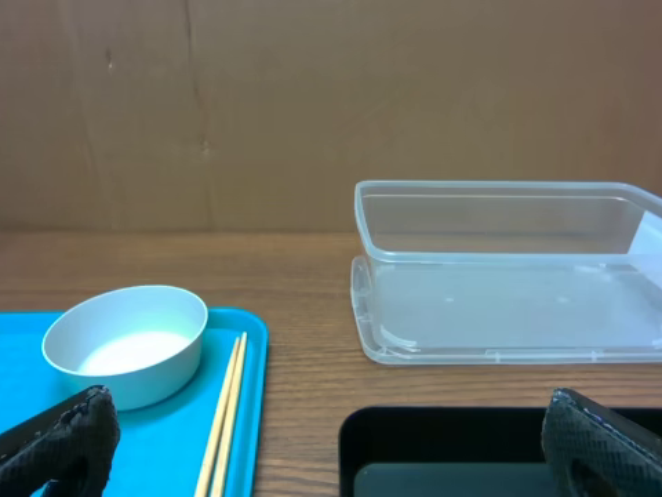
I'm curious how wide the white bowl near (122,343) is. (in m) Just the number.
0.113
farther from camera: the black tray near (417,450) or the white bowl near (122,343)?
white bowl
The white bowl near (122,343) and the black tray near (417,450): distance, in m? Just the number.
0.267
